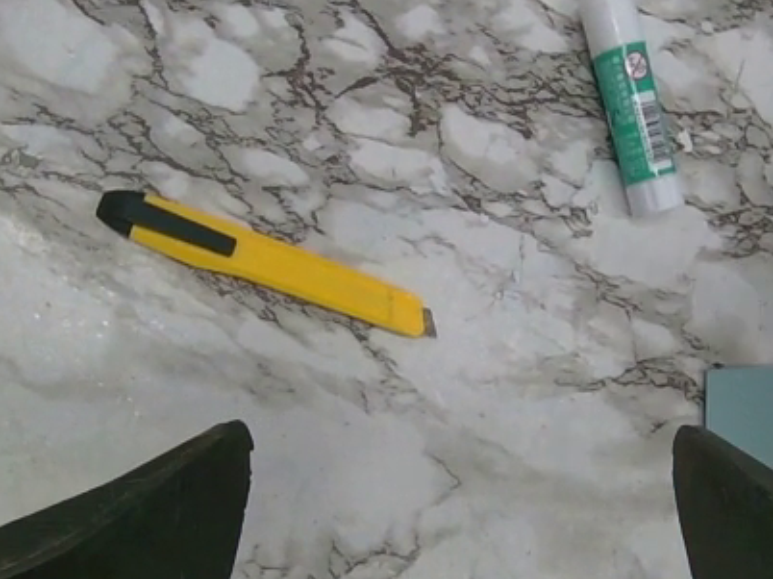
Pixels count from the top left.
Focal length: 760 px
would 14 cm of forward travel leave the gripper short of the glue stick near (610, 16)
Yes
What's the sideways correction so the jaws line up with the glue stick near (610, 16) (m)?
right by 0.048
